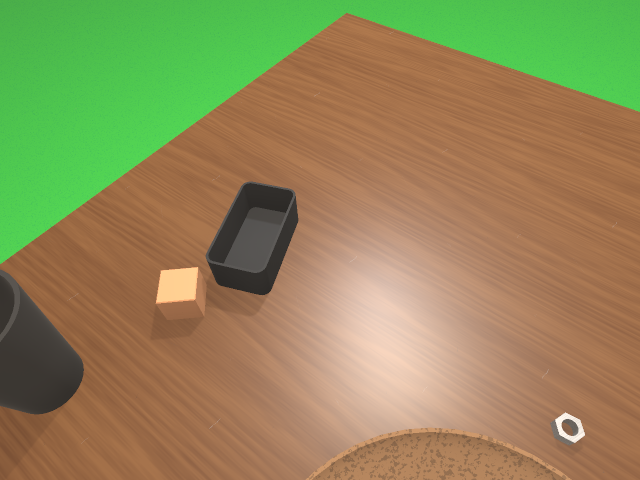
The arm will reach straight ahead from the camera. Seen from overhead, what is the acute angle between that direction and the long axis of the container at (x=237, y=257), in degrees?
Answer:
18 degrees
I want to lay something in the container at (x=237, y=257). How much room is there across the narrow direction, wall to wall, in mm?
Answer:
46 mm
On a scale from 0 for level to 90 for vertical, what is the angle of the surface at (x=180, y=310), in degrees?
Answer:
90 degrees
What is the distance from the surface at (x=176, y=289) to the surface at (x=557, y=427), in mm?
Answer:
277 mm
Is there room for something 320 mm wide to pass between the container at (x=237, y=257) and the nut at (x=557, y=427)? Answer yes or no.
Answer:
No
